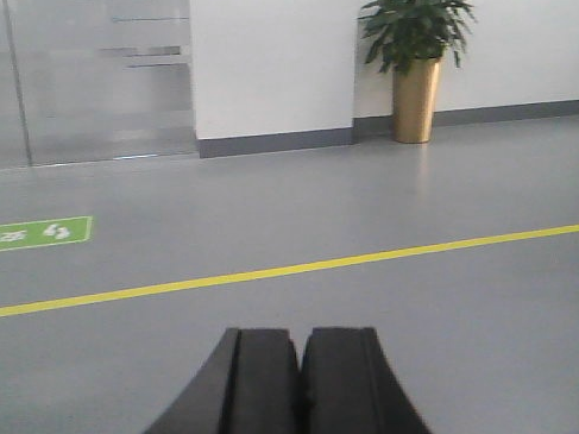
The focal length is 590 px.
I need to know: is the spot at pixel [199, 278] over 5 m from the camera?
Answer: No.
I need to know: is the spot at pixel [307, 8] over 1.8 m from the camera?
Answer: Yes.
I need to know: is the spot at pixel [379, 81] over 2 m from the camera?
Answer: Yes.
